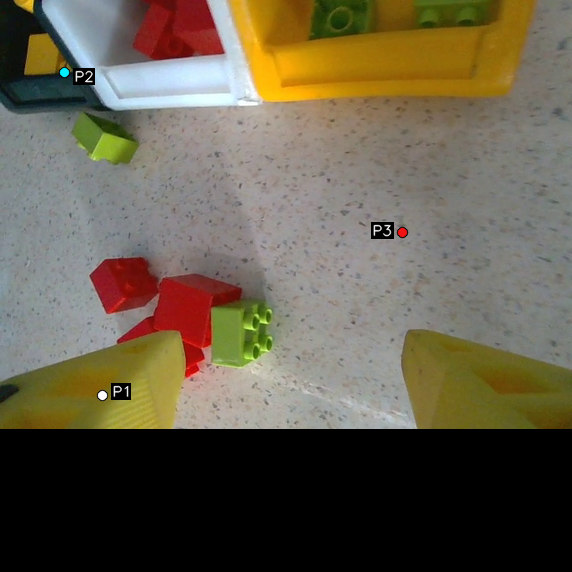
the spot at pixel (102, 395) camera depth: 0.060 m
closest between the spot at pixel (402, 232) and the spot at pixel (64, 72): the spot at pixel (402, 232)
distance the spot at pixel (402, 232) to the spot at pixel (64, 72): 0.250 m
